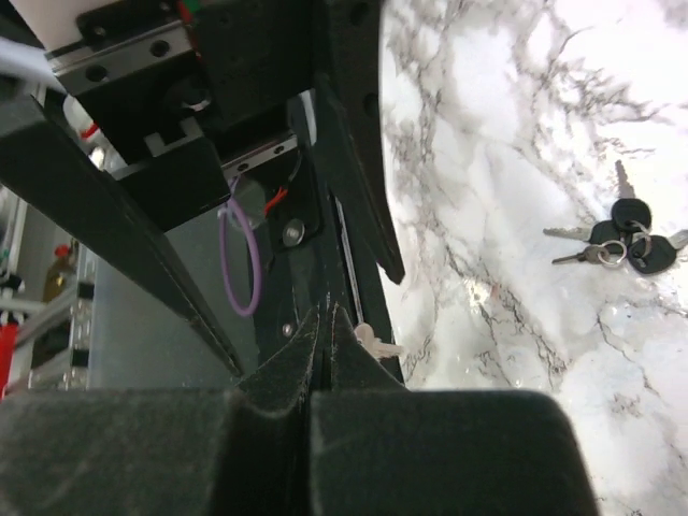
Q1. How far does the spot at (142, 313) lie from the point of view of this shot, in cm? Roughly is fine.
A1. 61 centimeters

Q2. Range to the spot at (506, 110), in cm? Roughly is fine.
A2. 34 centimeters

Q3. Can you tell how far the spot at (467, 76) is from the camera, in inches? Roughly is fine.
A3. 15 inches

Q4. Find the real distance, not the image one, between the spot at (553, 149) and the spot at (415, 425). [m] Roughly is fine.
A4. 0.33 meters

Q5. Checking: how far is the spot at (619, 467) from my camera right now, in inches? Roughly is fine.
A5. 10 inches

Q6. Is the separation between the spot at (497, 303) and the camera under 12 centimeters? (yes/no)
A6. No

